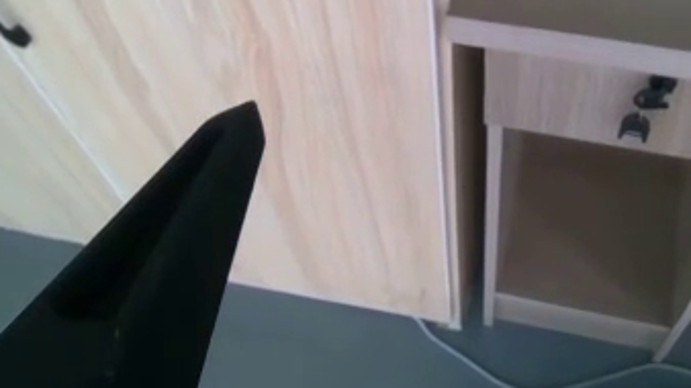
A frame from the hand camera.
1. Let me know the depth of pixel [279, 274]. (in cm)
103.4 cm
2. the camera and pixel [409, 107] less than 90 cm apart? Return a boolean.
true
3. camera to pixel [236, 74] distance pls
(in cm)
65.6 cm
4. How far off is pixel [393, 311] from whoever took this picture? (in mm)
1040 mm
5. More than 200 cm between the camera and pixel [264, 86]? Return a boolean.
false
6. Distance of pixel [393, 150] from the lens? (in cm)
68.4 cm
